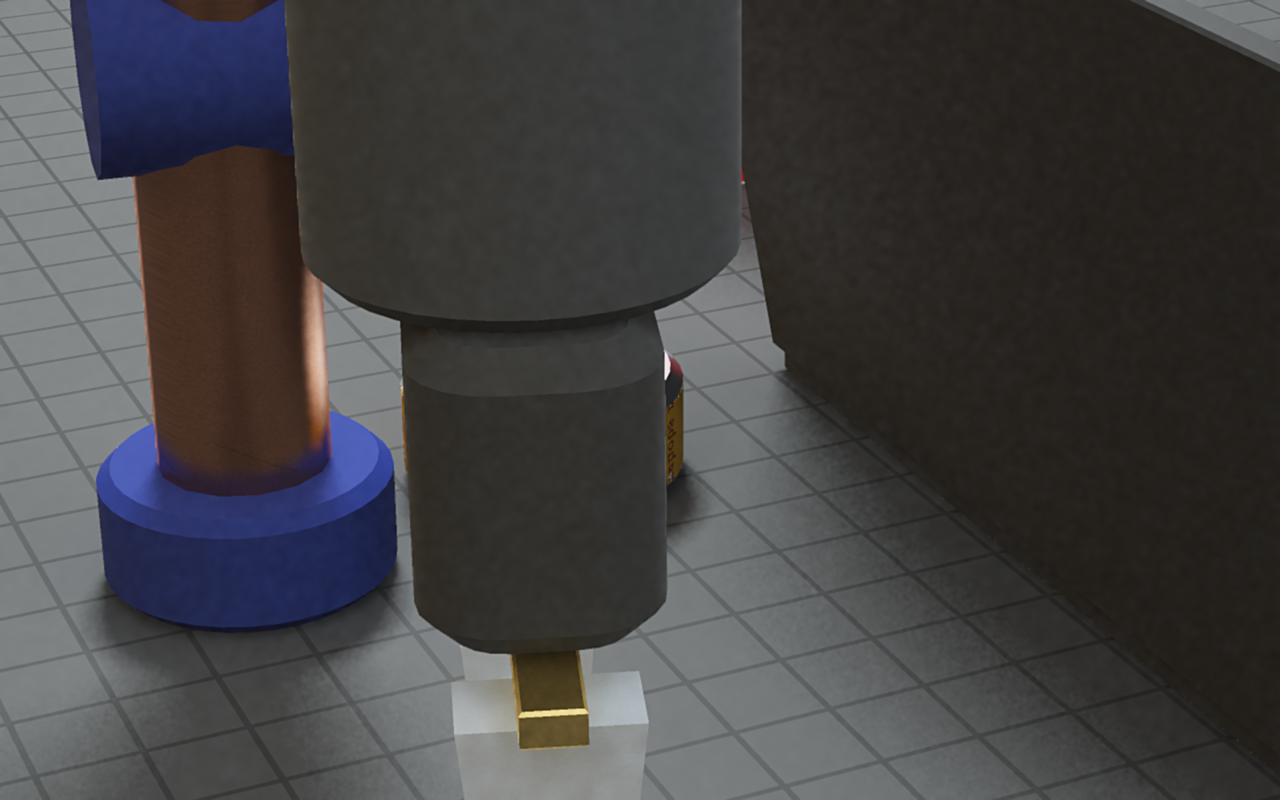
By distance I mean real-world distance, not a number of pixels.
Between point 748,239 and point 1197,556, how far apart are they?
1.192ft

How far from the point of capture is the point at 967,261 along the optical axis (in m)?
0.765

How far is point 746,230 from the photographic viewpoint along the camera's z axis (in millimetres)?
1044

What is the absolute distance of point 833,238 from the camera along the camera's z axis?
84.8cm

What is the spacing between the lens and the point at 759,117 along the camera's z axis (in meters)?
0.869

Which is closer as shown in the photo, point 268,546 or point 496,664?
point 496,664

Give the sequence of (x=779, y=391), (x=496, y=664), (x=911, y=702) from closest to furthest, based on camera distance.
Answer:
1. (x=496, y=664)
2. (x=911, y=702)
3. (x=779, y=391)

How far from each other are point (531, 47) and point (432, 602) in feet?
0.268

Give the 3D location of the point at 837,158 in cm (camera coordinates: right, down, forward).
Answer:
(5.8, -7.0, 82.4)

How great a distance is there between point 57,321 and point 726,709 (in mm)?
341

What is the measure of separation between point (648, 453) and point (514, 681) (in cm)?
3.8

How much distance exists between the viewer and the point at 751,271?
1.008 meters

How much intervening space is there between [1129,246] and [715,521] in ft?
0.644

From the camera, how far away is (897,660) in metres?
0.757

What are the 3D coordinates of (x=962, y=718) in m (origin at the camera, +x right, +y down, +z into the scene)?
(0.083, 0.082, 0.730)

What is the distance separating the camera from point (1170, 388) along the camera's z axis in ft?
2.238

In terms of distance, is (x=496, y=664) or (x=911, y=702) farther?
(x=911, y=702)

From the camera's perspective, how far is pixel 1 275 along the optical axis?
1.008 meters

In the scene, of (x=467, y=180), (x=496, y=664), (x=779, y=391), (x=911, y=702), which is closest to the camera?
(x=467, y=180)

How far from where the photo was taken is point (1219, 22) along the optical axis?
612 mm

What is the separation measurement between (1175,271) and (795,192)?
0.221 m

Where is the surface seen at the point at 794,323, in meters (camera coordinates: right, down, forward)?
(0.050, -0.025, 0.905)
